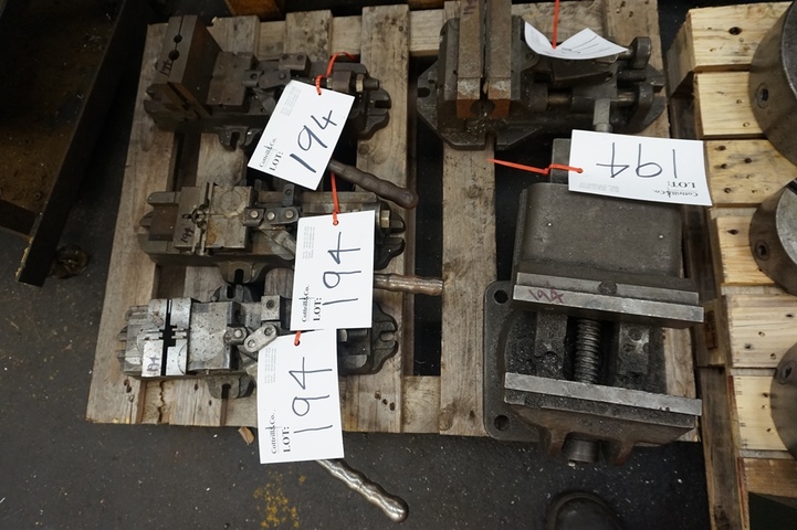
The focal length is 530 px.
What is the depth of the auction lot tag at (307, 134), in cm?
63.5
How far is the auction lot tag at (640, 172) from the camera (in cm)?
52.2
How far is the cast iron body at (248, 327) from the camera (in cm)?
60.9
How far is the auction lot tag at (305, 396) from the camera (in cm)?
54.6
